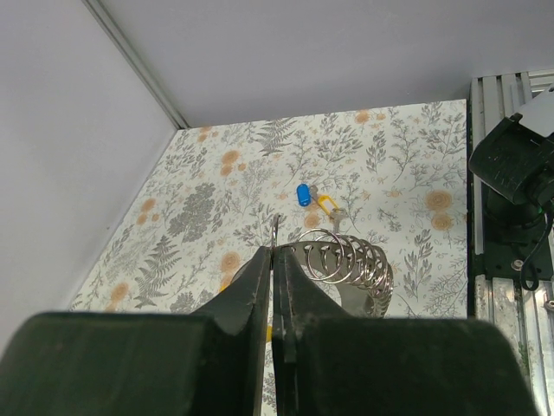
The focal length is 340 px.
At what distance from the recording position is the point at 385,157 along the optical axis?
1.982ft

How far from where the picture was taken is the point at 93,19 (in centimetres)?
72.6

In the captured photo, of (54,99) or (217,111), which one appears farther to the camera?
(217,111)

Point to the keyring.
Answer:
(346, 259)

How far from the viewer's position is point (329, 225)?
0.561 meters

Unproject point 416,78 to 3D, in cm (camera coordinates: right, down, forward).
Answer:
(27.7, -27.1, 67.3)

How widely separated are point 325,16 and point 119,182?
582mm

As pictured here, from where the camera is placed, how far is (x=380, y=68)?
677 mm

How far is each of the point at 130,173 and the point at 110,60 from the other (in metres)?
0.263

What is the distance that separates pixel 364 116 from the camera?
0.689 metres

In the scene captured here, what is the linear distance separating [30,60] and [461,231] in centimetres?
80.0

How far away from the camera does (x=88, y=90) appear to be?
2.374 ft

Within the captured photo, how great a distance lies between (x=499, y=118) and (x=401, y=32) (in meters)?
0.231

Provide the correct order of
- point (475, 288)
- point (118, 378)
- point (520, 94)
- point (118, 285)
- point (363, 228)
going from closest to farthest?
1. point (118, 378)
2. point (475, 288)
3. point (363, 228)
4. point (520, 94)
5. point (118, 285)

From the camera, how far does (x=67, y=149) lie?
27.13 inches

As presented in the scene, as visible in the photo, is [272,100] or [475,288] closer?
[475,288]

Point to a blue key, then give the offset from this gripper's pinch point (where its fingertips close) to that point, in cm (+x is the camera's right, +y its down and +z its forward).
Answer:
(303, 193), offset (4.7, -5.3, 46.1)

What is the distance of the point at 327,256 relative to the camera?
0.145 meters

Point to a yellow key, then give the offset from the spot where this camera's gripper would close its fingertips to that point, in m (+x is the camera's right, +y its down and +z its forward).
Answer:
[327, 206], offset (0.088, -0.029, 0.435)

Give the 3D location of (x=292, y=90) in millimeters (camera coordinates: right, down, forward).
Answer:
(30, -283, 779)
